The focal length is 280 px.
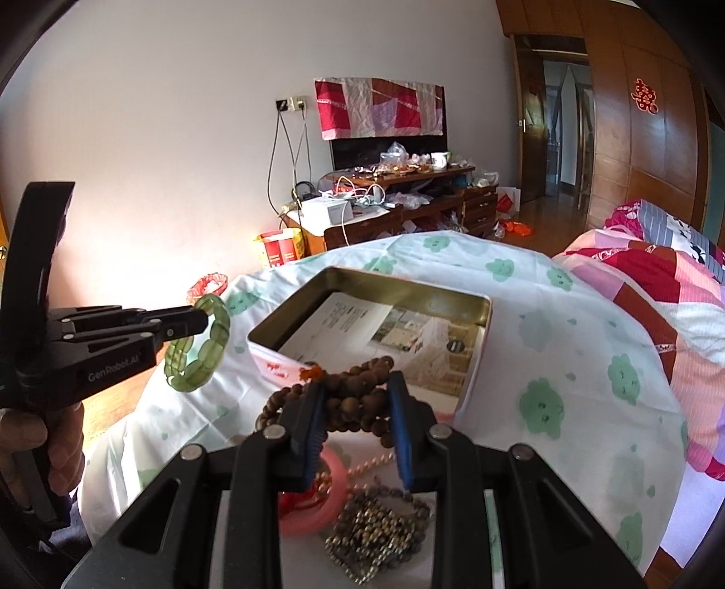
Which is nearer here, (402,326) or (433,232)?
(402,326)

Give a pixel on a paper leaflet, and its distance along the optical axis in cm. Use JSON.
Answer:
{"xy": [358, 330], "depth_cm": 30.2}

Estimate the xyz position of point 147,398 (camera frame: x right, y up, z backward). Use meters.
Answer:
(-0.225, -0.098, -0.228)

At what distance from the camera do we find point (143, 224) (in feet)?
3.494

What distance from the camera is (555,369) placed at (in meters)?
0.214

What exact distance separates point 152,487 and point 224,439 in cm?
17.4

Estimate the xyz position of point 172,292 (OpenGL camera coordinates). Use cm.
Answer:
(-101.4, 8.8, -131.4)

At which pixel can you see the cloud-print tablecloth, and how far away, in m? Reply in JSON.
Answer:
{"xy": [567, 363], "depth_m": 0.216}

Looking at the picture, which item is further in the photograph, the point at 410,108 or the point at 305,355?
the point at 410,108

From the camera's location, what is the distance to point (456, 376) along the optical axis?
0.765 feet

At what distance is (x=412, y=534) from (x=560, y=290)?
0.344 m

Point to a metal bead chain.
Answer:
[381, 526]

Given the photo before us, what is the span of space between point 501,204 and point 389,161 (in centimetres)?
139.1

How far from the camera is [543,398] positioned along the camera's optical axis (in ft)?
0.633

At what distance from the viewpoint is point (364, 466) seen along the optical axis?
0.177m

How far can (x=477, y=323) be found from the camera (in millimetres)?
276

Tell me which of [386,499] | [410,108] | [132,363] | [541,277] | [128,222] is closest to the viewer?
[132,363]

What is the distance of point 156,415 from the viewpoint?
0.207 meters

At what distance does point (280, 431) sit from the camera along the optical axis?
7.6 centimetres

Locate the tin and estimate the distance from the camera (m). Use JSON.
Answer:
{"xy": [376, 282], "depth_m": 0.316}

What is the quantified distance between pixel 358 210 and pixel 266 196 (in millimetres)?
536
